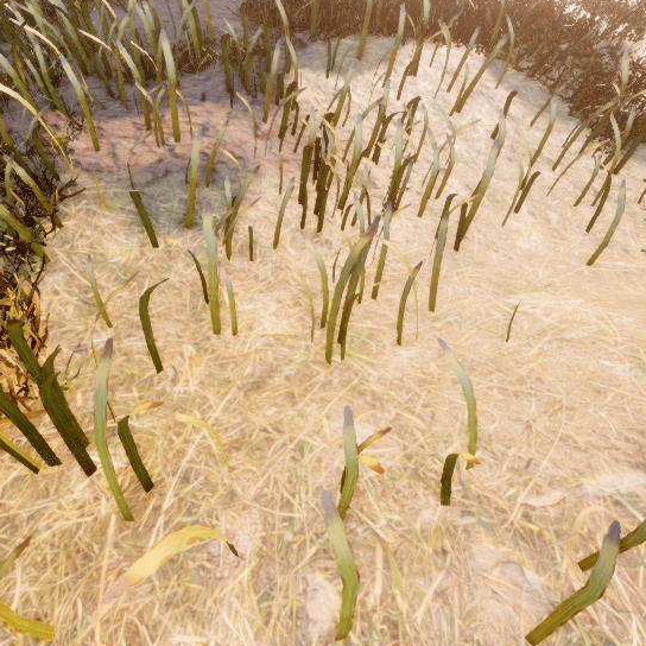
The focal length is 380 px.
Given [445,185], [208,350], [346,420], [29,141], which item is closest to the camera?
[346,420]

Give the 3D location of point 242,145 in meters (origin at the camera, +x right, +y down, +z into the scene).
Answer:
(-1.01, -2.26, 4.68)

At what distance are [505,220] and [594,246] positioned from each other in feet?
3.55

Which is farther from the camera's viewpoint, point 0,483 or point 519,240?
point 519,240

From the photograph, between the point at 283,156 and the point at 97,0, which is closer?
the point at 283,156

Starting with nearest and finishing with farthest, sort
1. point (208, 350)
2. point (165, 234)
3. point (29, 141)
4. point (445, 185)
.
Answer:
point (208, 350) → point (165, 234) → point (29, 141) → point (445, 185)

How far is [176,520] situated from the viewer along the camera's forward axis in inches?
76.2

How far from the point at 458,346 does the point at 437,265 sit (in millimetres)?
677

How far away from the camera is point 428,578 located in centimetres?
177

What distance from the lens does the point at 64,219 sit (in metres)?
3.63

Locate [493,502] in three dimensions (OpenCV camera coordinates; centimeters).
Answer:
(86, 90, 198)

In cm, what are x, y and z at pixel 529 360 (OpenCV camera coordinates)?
(149, 26, 276)

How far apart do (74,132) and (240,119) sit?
1.94m

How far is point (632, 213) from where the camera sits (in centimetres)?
479

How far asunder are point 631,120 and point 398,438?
5486mm

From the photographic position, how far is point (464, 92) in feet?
17.8

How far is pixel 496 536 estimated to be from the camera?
6.13 feet

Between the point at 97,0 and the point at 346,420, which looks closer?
the point at 346,420

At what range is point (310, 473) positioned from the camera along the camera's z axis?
2.14 m

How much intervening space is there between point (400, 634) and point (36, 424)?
90.2 inches

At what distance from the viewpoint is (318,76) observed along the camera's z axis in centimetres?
563

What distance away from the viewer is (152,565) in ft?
3.62

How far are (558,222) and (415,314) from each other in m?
2.86
